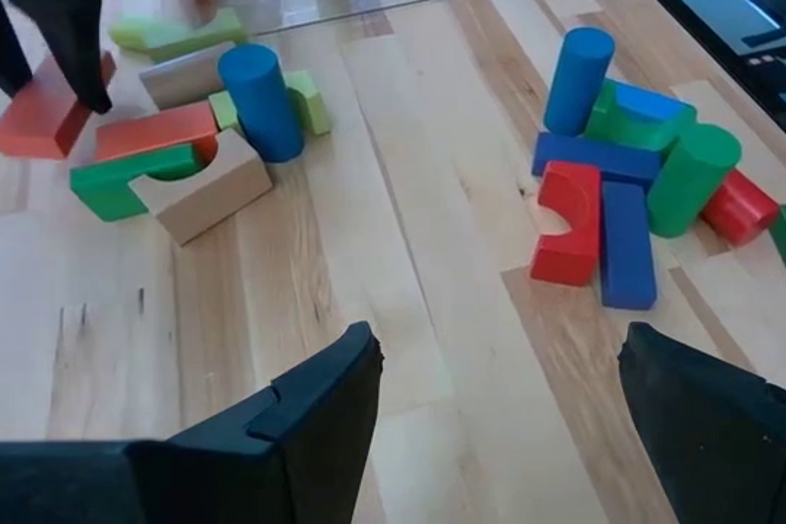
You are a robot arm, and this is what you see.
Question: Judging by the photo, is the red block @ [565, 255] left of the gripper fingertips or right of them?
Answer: right

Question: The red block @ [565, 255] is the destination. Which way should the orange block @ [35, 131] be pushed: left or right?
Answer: right

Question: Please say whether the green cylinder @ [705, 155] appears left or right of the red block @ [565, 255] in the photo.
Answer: right

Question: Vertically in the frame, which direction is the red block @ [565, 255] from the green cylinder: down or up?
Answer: down

